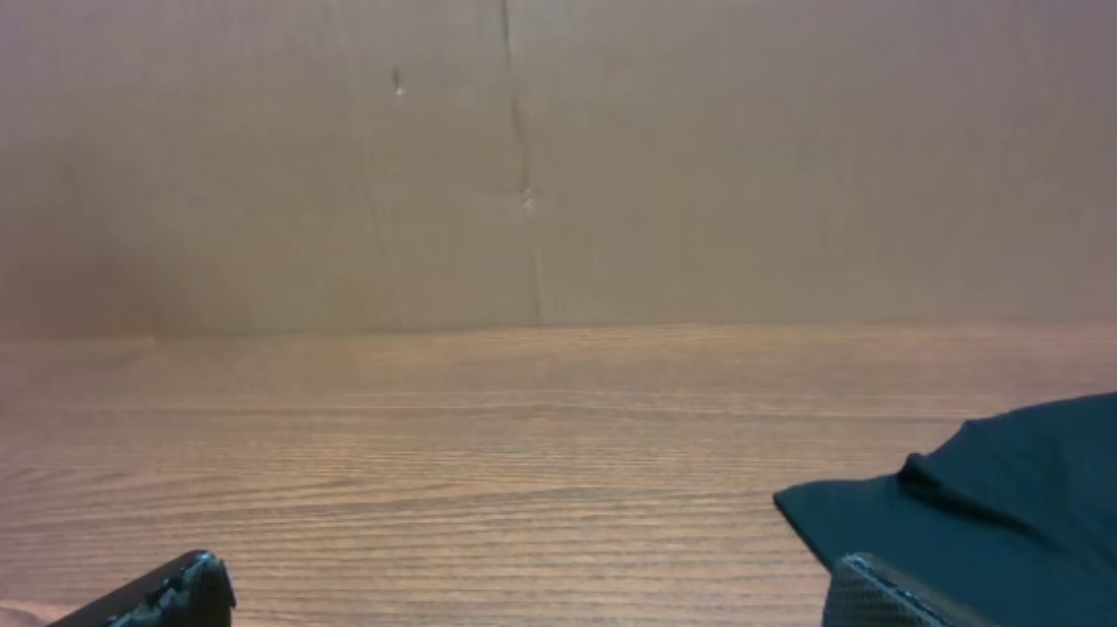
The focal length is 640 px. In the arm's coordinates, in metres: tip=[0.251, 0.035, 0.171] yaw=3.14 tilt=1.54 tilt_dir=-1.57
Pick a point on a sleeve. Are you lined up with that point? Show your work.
Sleeve: pixel (1027, 491)
Where the gripper would land, going straight down: below the picture
Offset right in the picture ≈ 0.261 m
Offset up in the picture ≈ 0.213 m
Picture right, in the arm's axes = (cos(yaw), sin(yaw)) = (cos(3.14), sin(3.14)) = (-1.000, 0.002)
Picture up, in the arm's axes = (-sin(yaw), cos(yaw)) = (-0.002, -1.000)
Move = offset right * picture right + offset up * picture up = 0.261 * (-1.000, 0.002) + 0.213 * (-0.002, -1.000) = (-0.261, -0.212) m
Goal = tip + move = (0.251, 0.035) + (-0.261, -0.212) = (-0.010, -0.177) m
Distance to move = sqrt((-0.261)^2 + (-0.212)^2) = 0.336 m
Lined up (within 0.02 m)? 0.336 >= 0.02, so no
